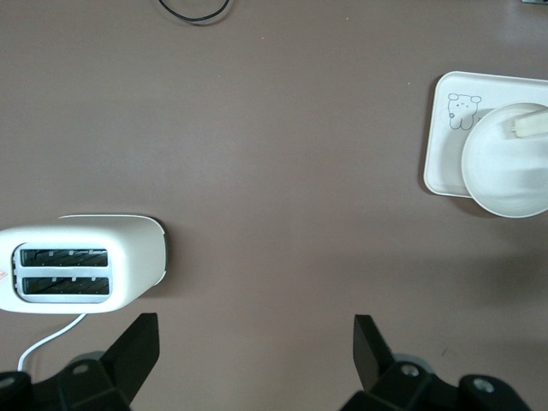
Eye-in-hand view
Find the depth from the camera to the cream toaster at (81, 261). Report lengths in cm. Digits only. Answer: 51.2
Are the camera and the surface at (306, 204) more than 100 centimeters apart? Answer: No
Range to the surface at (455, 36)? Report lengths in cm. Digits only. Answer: 59.5
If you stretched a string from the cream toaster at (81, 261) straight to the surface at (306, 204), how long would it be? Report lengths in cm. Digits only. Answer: 38.7
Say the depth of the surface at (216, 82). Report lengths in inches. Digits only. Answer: 24.0
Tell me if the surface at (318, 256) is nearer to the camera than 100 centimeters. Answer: Yes
